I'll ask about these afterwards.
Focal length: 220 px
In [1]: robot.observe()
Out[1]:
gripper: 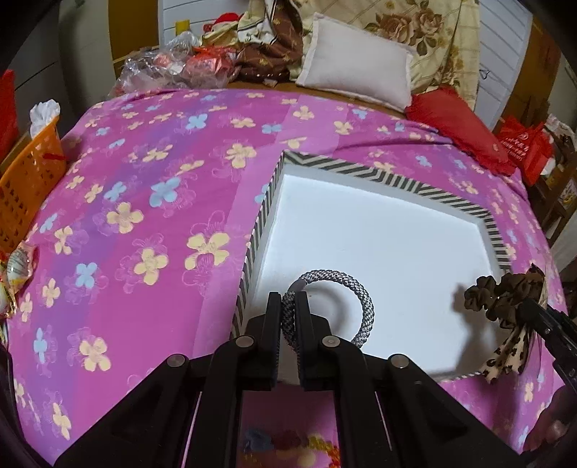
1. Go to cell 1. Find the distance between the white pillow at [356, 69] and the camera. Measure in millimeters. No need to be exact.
around 538 mm
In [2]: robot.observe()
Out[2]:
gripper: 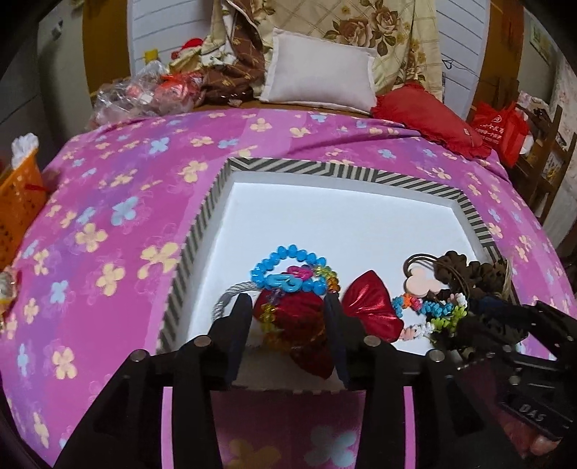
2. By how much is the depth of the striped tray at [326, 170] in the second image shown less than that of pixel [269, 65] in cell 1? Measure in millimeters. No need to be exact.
275 mm
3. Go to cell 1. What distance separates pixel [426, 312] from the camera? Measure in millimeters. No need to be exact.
around 184 mm
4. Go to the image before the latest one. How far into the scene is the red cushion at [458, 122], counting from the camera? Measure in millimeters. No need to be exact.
around 446 mm
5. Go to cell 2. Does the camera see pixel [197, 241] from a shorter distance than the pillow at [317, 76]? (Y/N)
Y
